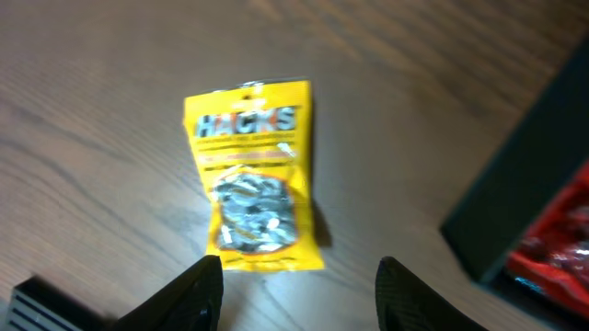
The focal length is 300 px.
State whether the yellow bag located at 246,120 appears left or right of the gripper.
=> left
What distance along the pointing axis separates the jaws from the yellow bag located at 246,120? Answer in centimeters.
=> About 17.1 centimeters, forward only.
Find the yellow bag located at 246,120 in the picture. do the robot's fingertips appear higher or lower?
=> In the picture, the robot's fingertips appear lower than the yellow bag located at 246,120.
